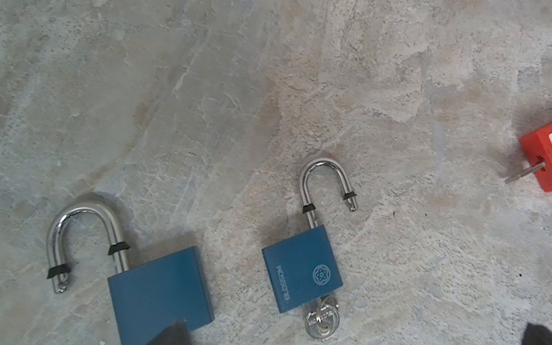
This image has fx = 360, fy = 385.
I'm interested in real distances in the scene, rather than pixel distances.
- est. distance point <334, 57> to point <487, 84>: 111 millimeters.
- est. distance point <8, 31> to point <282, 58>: 163 millimeters.
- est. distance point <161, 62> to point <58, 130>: 67 millimeters.
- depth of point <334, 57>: 238 millimeters.
